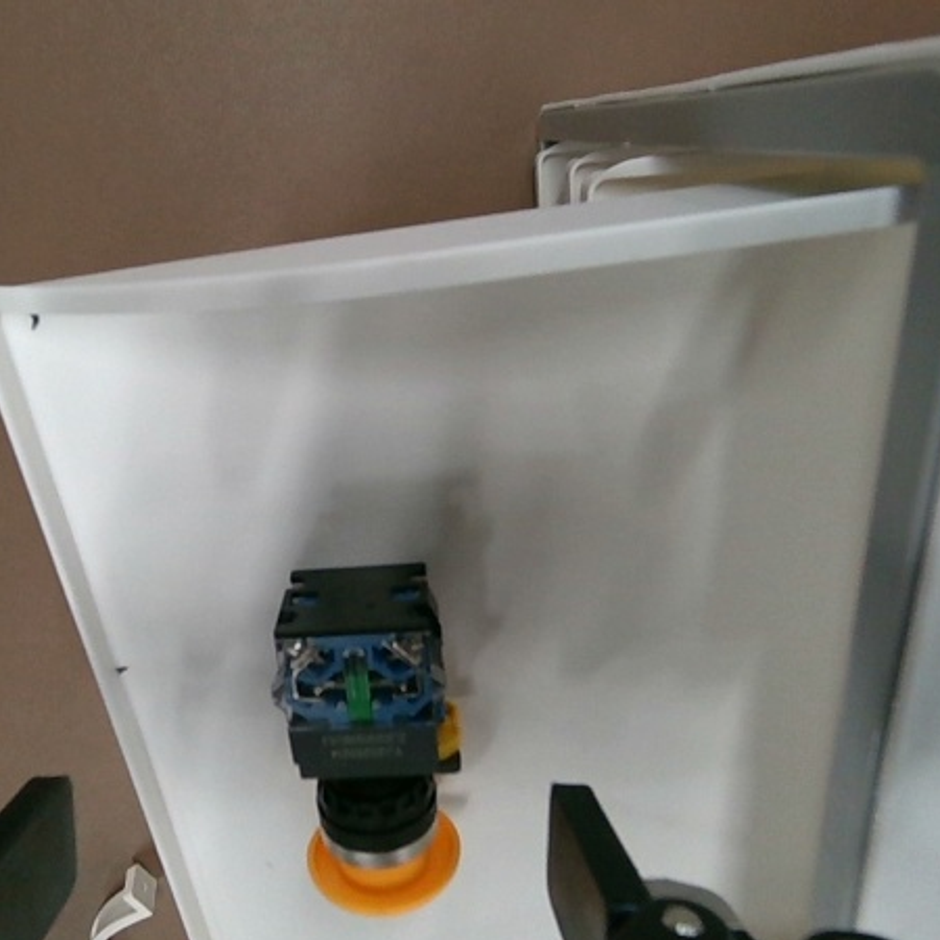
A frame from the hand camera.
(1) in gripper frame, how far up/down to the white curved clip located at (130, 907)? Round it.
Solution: 24 centimeters down
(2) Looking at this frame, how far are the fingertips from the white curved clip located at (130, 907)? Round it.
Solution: approximately 44 centimeters
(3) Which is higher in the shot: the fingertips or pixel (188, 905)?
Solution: the fingertips
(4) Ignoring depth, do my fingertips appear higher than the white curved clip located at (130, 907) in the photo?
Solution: yes
